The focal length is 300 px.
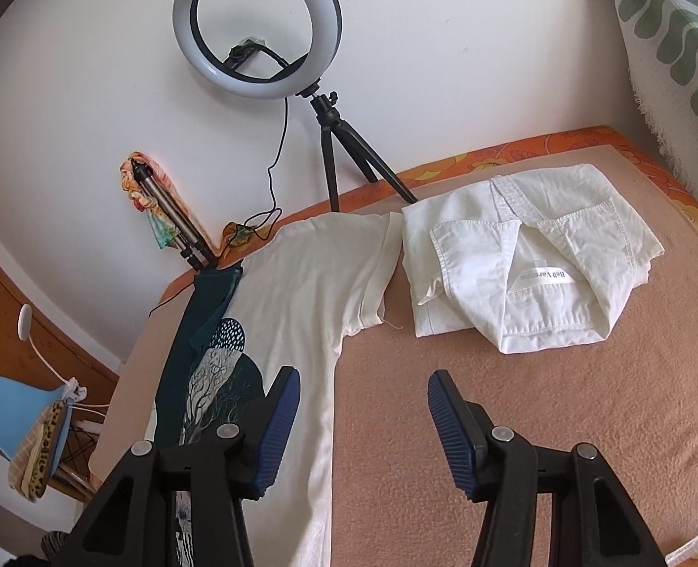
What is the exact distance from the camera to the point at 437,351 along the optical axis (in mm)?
232

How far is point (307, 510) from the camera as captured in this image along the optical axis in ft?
0.60

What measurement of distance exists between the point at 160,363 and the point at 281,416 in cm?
53.0

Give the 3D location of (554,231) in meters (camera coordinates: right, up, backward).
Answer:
(0.166, 0.044, -0.205)

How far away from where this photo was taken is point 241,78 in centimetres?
36.0

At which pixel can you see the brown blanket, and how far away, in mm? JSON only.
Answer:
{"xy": [554, 419], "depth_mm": 148}

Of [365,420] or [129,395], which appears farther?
[129,395]

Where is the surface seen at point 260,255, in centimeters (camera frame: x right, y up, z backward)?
(-16.0, 5.2, -53.4)

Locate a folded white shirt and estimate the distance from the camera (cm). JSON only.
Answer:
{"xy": [529, 266], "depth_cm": 20.4}

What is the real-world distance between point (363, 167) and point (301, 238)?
0.16 metres

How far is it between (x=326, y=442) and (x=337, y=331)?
11.6 cm

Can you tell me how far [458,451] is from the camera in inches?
2.72

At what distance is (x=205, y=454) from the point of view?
62mm

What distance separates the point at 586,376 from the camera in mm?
152

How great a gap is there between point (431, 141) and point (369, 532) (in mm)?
523

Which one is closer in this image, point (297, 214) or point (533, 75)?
point (533, 75)

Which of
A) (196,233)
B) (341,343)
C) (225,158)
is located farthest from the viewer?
(196,233)

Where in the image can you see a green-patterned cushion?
(692, 50)

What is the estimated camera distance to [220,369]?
14.05 inches

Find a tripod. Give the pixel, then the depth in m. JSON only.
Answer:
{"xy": [329, 118], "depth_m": 0.379}

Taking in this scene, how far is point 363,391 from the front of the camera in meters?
0.24
